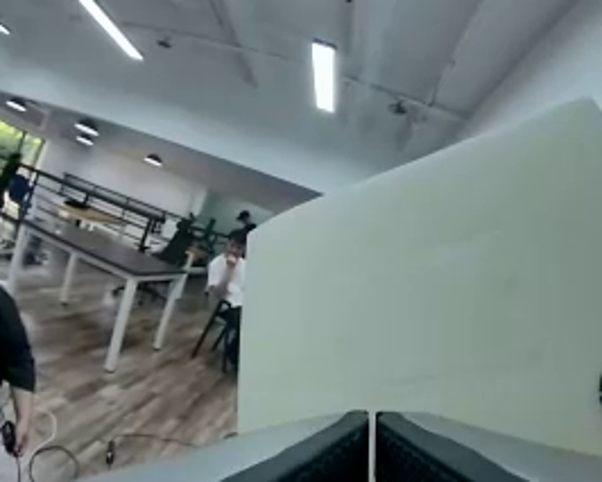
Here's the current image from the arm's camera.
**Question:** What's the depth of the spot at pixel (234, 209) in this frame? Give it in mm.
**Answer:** Roughly 5432 millimetres

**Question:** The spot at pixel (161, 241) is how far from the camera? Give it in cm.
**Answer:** Roughly 472.7 centimetres

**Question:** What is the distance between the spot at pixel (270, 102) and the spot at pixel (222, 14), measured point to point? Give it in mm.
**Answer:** Roughly 1542 millimetres

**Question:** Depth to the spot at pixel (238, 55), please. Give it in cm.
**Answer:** Roughly 420.3 centimetres

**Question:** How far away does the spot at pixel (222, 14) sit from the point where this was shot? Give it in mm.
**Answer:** Roughly 3387 millimetres

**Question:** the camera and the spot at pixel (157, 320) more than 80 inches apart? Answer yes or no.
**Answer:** Yes

